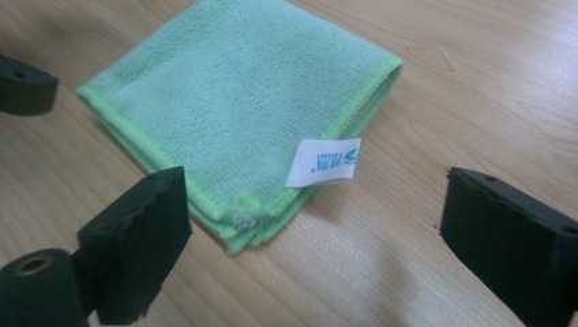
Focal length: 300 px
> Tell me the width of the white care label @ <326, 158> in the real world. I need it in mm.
19 mm
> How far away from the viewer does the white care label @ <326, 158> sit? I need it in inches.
4.9 in
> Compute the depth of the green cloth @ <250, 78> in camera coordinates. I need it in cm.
15.2 cm
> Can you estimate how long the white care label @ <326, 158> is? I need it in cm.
2.7 cm
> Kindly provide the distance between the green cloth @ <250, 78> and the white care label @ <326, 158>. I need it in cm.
6.1 cm
